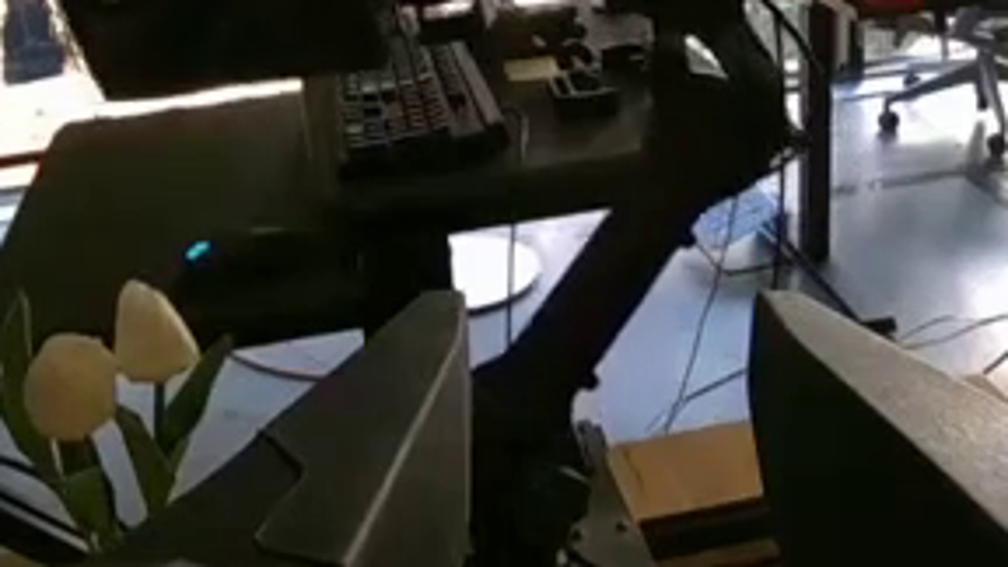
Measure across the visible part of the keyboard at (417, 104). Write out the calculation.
Real span ~ 15.3 cm
Edge pixels: (341, 108), (495, 101)
Span in the image = sqrt((495 - 341)**2 + (108 - 101)**2) = 154 px
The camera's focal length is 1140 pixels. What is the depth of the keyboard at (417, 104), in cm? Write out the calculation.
Distance from the camera = focal length * real span / span in the image = 1140 * 15.3 / 154 = 113.3 cm
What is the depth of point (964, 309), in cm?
265.3
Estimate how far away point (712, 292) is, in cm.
284.9
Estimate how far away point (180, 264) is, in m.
1.031
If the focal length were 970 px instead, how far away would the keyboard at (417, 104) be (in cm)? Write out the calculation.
Distance from the camera = focal length * real span / span in the image = 970 * 15.3 / 154 = 96.4 cm
